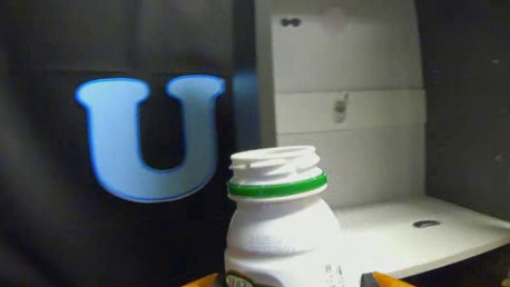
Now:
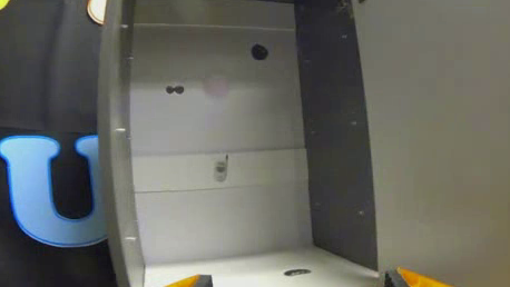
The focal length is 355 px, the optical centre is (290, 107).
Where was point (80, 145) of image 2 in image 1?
[173, 86]
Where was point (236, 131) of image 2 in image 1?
[354, 69]
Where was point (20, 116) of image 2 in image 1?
[103, 58]
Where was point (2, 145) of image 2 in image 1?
[82, 90]
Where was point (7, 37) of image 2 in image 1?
out of view
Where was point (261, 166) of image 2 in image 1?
[379, 107]
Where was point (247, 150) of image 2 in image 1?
[366, 89]
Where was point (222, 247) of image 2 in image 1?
[338, 196]
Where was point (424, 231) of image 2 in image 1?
out of view
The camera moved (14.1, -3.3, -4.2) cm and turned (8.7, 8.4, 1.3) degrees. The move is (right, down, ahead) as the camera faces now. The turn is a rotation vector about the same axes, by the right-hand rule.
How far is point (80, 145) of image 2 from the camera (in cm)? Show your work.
In image 1: (173, 86)
Lens distortion: too large to triangulate
Depth: about 73.6 cm
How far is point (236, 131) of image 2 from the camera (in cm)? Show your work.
In image 1: (354, 69)
Lens distortion: too large to triangulate
Depth: about 72.5 cm
